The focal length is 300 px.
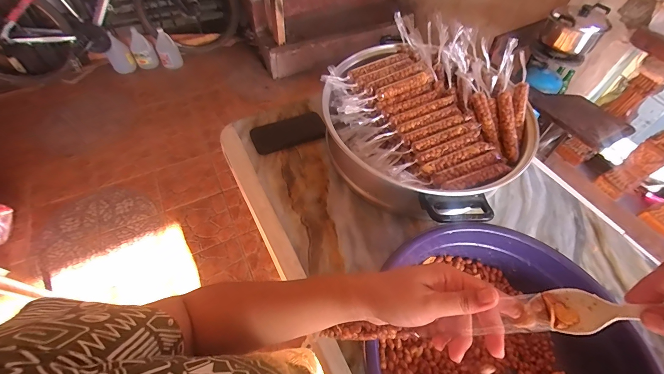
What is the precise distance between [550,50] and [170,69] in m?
2.223

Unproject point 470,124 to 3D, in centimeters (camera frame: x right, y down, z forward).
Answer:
(26.2, -11.8, 57.5)

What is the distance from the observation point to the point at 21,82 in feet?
5.851

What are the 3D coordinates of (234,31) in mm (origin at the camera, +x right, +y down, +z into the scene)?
(-790, -1255, 2454)

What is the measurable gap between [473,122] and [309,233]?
375 mm

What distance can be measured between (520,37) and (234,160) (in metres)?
1.480

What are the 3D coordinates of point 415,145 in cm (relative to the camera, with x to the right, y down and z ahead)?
(15.0, -7.3, 54.3)

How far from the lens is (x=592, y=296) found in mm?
229

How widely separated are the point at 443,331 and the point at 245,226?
1.318m

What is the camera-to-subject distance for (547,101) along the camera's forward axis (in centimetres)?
122.7

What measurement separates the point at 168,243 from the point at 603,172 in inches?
87.73

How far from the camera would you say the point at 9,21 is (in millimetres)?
1622

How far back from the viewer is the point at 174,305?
0.344m

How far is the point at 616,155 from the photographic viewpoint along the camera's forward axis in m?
2.067

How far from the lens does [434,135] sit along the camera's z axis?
0.556 m

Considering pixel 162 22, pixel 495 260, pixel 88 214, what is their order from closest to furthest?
1. pixel 495 260
2. pixel 88 214
3. pixel 162 22

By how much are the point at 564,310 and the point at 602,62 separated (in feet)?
5.412

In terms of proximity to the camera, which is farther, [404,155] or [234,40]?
[234,40]

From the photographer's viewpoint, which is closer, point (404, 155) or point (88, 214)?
point (404, 155)

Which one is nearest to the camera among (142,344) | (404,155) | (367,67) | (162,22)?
(142,344)

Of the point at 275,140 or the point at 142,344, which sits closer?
the point at 142,344

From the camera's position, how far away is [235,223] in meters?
1.489

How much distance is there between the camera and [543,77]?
55.41 inches
